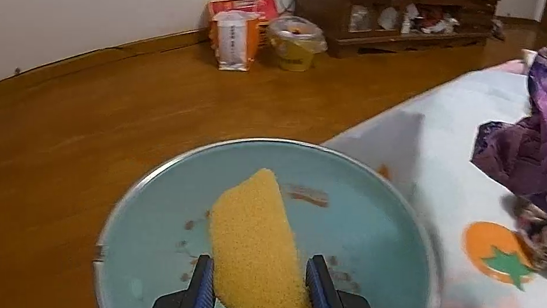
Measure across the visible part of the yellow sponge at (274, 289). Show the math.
True size ~ 2.7 cm
Edge pixels: (222, 302), (303, 282)
Size in the image = sqrt((303 - 222)**2 + (302 - 282)**2) = 83 px
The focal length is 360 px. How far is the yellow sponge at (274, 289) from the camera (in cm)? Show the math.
Distance = focal length * true size / size in the image = 360 * 2.7 / 83 = 11.7 cm
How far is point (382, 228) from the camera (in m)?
0.275
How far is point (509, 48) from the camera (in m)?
2.293
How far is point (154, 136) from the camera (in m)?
1.304
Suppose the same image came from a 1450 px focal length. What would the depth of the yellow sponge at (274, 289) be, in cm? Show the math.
Distance = focal length * true size / size in the image = 1450 * 2.7 / 83 = 47.2 cm
